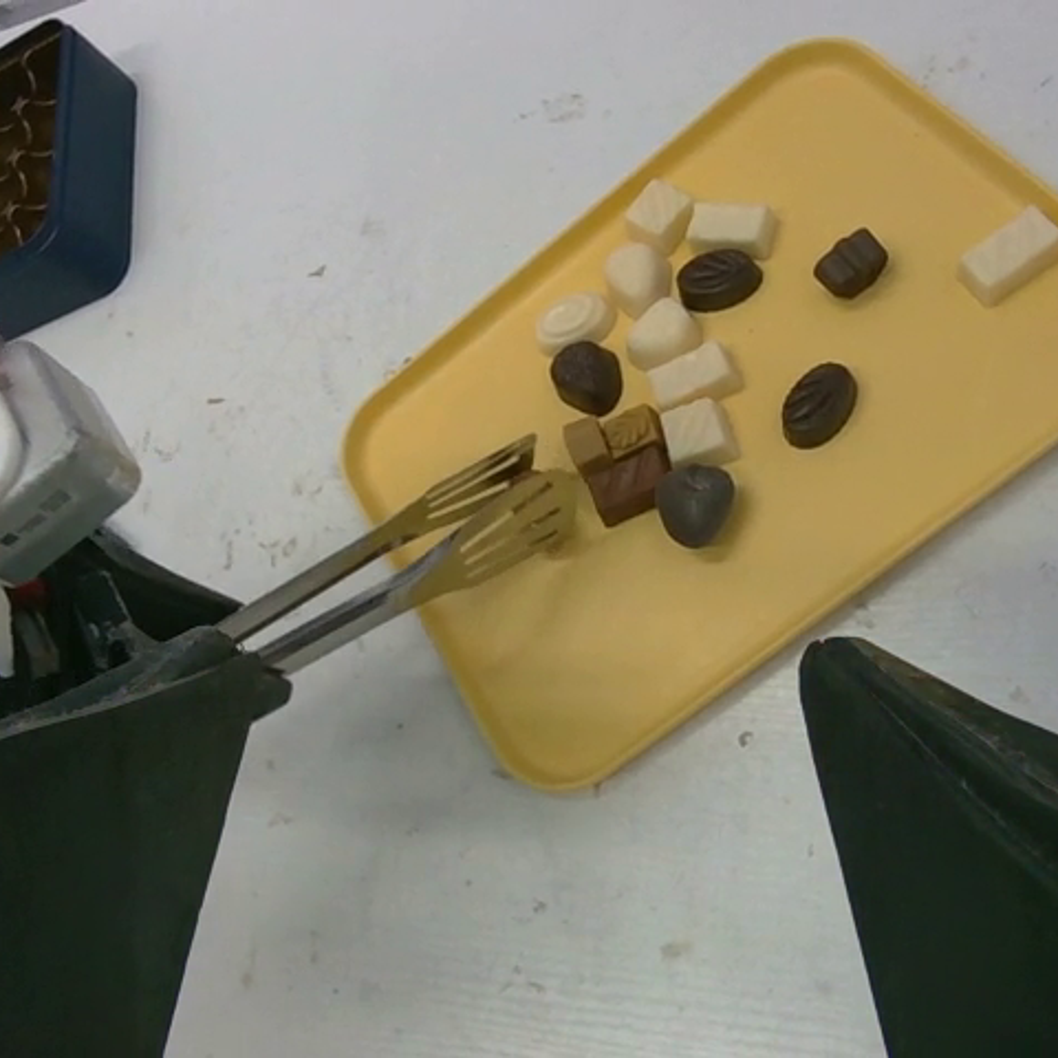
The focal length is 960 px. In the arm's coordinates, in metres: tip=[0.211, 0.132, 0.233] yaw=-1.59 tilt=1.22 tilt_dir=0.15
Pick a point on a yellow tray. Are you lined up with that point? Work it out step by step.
Yellow tray: at (609, 633)
Going straight down, the gripper lands at: (793, 754)
Error right in the image ≈ -0.071 m
Error up in the image ≈ 0.052 m
Image right, in the arm's axes = (cos(yaw), sin(yaw)) = (cos(-1.59), sin(-1.59)) = (-0.019, -1.000)
Image up, in the arm's axes = (-sin(yaw), cos(yaw)) = (1.000, -0.019)
Move = error right × image right + error up × image up = -0.071 × (-0.019, -1.000) + 0.052 × (1.000, -0.019) = (0.053, 0.070) m
Goal = tip + move = (0.211, 0.132) + (0.053, 0.070) = (0.264, 0.202) m
Length of the move = √(0.053² + 0.070²) = 0.088 m
Lined up (within 0.02 m)? 0.088 ≥ 0.02, so no
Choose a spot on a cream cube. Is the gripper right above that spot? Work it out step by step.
Cream cube: at (702, 441)
Going straight down, the gripper lands at: (793, 754)
Error right in the image ≈ -0.024 m
Error up in the image ≈ 0.125 m
Image right, in the arm's axes = (cos(yaw), sin(yaw)) = (cos(-1.59), sin(-1.59)) = (-0.019, -1.000)
Image up, in the arm's axes = (-sin(yaw), cos(yaw)) = (1.000, -0.019)
Move = error right × image right + error up × image up = -0.024 × (-0.019, -1.000) + 0.125 × (1.000, -0.019) = (0.125, 0.022) m
Goal = tip + move = (0.211, 0.132) + (0.125, 0.022) = (0.336, 0.154) m
Length of the move = √(0.125² + 0.022²) = 0.127 m
Lined up (within 0.02 m)? 0.127 ≥ 0.02, so no
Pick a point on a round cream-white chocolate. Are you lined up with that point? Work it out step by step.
Round cream-white chocolate: at (578, 320)
Going straight down, the gripper lands at: (793, 754)
Error right in the image ≈ -0.078 m
Error up in the image ≈ 0.194 m
Image right, in the arm's axes = (cos(yaw), sin(yaw)) = (cos(-1.59), sin(-1.59)) = (-0.019, -1.000)
Image up, in the arm's axes = (-sin(yaw), cos(yaw)) = (1.000, -0.019)
Move = error right × image right + error up × image up = -0.078 × (-0.019, -1.000) + 0.194 × (1.000, -0.019) = (0.195, 0.074) m
Goal = tip + move = (0.211, 0.132) + (0.195, 0.074) = (0.406, 0.206) m
Length of the move = √(0.195² + 0.074²) = 0.209 m
Lined up (within 0.02 m)? 0.209 ≥ 0.02, so no
